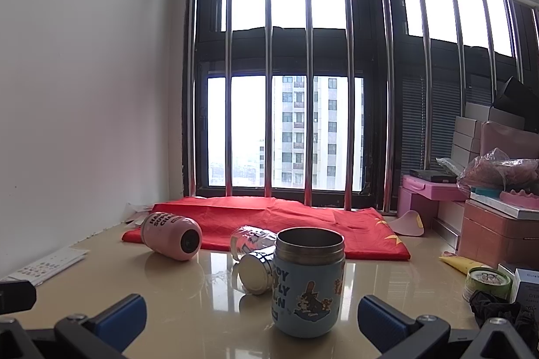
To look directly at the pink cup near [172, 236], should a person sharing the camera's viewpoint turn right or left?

Left.

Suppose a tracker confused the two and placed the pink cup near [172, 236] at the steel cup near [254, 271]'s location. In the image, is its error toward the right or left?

Right.

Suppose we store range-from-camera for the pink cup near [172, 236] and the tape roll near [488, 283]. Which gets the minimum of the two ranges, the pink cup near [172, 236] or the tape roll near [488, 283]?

The tape roll.

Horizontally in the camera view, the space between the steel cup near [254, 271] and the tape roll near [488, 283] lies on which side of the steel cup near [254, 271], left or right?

Right.

